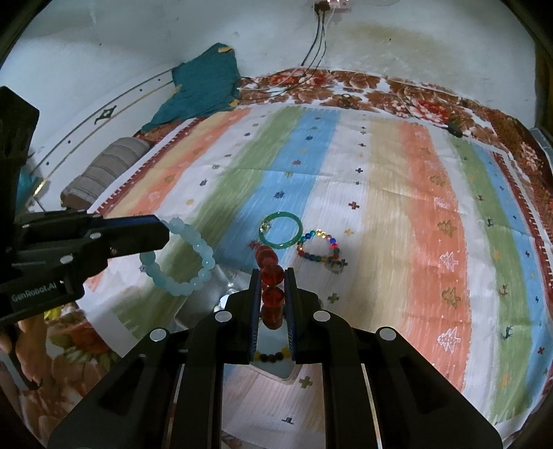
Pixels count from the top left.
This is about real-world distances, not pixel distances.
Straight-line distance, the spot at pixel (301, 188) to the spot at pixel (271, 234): 119 millimeters.
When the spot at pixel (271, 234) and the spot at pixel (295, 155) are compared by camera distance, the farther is the spot at pixel (295, 155).
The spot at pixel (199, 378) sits 48 millimeters from the camera.
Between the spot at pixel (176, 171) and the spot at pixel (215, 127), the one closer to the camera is the spot at pixel (176, 171).
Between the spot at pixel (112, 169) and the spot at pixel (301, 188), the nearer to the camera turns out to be the spot at pixel (301, 188).
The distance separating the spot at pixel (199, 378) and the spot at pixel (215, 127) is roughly 754 millimeters.
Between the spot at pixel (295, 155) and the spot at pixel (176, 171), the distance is 321 millimeters.
